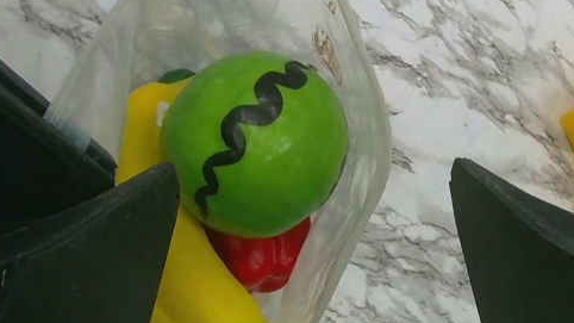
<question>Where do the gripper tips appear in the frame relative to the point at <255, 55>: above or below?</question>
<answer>below</answer>
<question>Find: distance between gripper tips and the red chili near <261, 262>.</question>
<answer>84 millimeters</answer>
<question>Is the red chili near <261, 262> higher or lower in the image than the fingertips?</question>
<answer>lower</answer>
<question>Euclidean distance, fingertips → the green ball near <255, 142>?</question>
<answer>33 millimeters</answer>
